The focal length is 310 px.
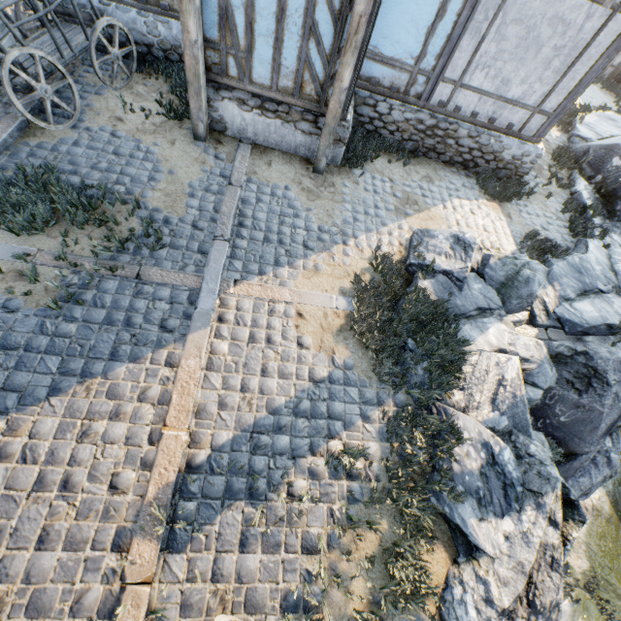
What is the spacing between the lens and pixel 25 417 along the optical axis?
3600 mm

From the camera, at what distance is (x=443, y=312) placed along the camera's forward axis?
512cm

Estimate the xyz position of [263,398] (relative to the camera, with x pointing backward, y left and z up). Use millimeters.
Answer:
(-4285, 649, -1212)

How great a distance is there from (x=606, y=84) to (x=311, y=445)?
68.8 feet

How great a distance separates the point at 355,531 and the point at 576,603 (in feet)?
44.3

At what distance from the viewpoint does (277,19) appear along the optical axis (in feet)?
17.0

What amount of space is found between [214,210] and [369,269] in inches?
122

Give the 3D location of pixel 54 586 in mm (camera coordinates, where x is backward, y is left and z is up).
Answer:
(-2992, 2464, -2660)

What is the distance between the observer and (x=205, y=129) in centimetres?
643

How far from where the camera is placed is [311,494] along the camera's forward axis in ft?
12.6

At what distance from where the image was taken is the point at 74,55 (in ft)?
19.3

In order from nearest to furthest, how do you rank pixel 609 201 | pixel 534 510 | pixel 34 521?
pixel 34 521 < pixel 534 510 < pixel 609 201

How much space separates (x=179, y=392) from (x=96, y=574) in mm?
1877

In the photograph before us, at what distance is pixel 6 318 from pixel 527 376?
25.5 ft

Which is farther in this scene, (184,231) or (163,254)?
(184,231)

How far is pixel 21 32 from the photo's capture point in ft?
19.9

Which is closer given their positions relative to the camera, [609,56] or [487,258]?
[487,258]

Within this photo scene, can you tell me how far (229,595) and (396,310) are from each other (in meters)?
4.31

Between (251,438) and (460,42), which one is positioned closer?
(251,438)

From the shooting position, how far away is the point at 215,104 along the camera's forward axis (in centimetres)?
641

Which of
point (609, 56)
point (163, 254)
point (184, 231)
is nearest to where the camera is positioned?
point (163, 254)

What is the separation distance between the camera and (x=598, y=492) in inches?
549

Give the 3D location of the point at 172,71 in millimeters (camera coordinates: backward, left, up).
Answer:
(-7434, 3310, 5726)
